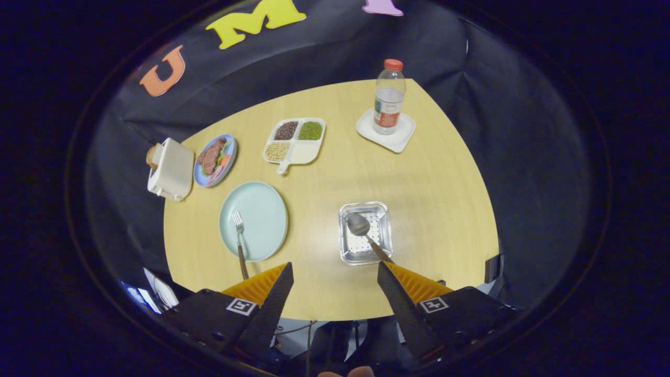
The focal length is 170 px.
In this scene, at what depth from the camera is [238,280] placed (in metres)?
0.31

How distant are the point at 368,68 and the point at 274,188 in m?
0.66

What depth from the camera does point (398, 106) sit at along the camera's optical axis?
0.951 feet

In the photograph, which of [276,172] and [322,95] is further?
[322,95]

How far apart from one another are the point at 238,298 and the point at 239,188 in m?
0.37

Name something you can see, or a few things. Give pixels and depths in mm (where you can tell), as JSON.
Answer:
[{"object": "wire cutlery holder", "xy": [347, 247]}, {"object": "pale green plate", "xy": [254, 221], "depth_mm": 358}]

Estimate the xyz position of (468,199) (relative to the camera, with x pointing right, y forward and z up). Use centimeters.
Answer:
(29.7, 30.6, -2.1)

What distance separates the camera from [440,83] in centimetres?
55.2

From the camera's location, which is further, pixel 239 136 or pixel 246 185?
pixel 239 136

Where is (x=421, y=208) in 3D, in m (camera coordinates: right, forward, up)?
(0.168, 0.320, -0.040)

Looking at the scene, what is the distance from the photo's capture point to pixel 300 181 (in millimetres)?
385

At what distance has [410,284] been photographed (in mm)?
95

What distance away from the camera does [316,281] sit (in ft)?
0.98

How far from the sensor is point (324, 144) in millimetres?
410

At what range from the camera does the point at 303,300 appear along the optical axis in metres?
0.28

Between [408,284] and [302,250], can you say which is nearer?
[408,284]

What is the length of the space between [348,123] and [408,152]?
0.603 ft

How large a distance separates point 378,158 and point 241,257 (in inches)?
15.81
